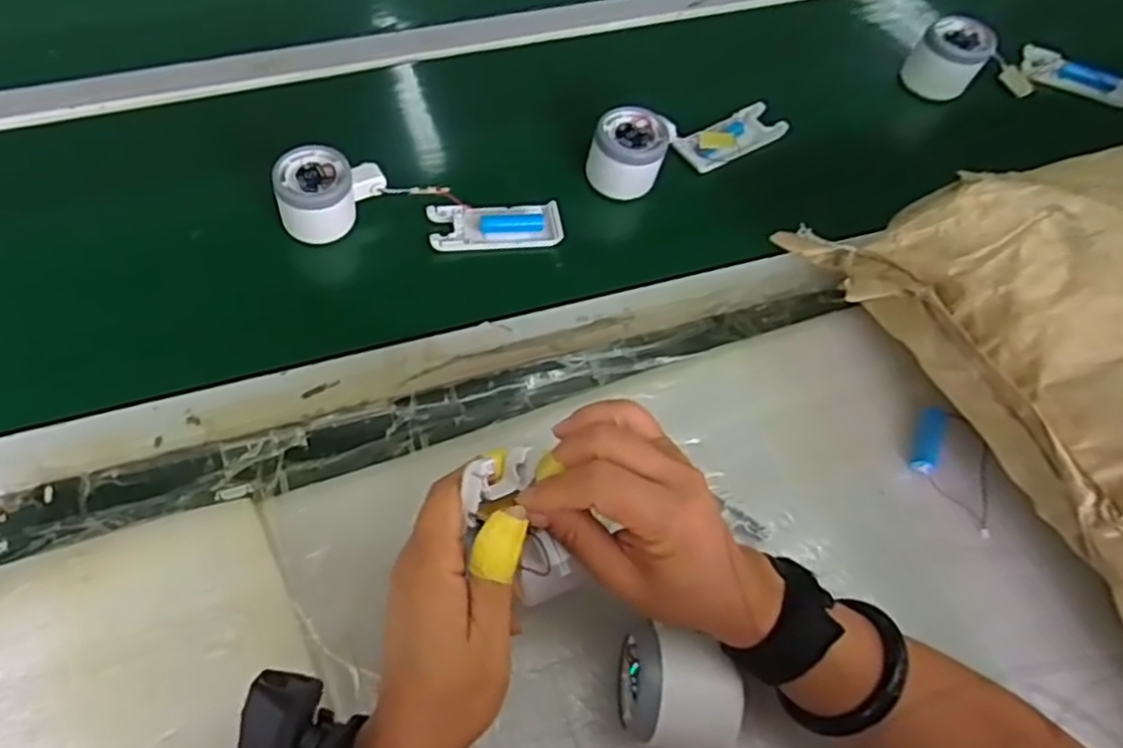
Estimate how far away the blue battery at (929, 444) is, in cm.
48.8
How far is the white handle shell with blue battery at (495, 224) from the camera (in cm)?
58.1
